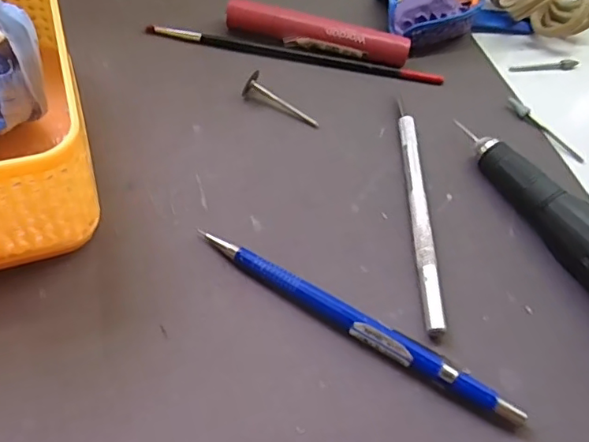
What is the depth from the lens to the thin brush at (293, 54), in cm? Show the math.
Edges: (144, 30), (444, 80)
Actual size across the view: about 17.5 cm
Apparent size = sqrt((444 - 144)^2 + (80 - 30)^2) = 304 px
Focal length: about 550 px
Depth = focal length * actual size / apparent size = 550 * 17.5 / 304 = 31.7 cm
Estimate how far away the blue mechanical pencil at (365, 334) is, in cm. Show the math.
Edges: (201, 235), (528, 418)
Actual size across the view: about 14.8 cm
Apparent size = sqrt((528 - 201)^2 + (418 - 235)^2) = 375 px
Depth = focal length * actual size / apparent size = 550 * 14.8 / 375 = 21.7 cm
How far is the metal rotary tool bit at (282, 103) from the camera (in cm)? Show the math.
Edges: (253, 72), (317, 128)
Actual size across the view: about 4.5 cm
Apparent size = sqrt((317 - 253)^2 + (128 - 72)^2) = 85 px
Depth = focal length * actual size / apparent size = 550 * 4.5 / 85 = 29.1 cm
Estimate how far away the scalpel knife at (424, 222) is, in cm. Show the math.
Edges: (401, 104), (436, 339)
Actual size across the view: about 11.1 cm
Apparent size = sqrt((436 - 401)^2 + (339 - 104)^2) = 238 px
Depth = focal length * actual size / apparent size = 550 * 11.1 / 238 = 25.7 cm
